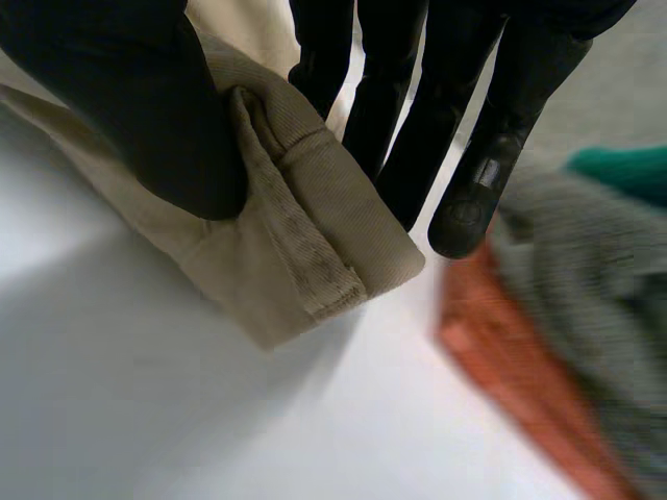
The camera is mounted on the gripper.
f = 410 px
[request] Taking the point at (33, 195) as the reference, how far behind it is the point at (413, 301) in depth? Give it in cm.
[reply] Looks like 11.0 centimetres.
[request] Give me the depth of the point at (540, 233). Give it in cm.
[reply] I'd estimate 19.9 centimetres.
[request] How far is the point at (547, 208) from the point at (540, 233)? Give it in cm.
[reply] 1.6 centimetres
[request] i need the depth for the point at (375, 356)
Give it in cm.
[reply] Approximately 20.5 centimetres.
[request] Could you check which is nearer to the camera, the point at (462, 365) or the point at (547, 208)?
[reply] It looks like the point at (547, 208) is nearer.
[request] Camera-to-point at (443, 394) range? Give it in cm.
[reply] That's 21.8 centimetres.
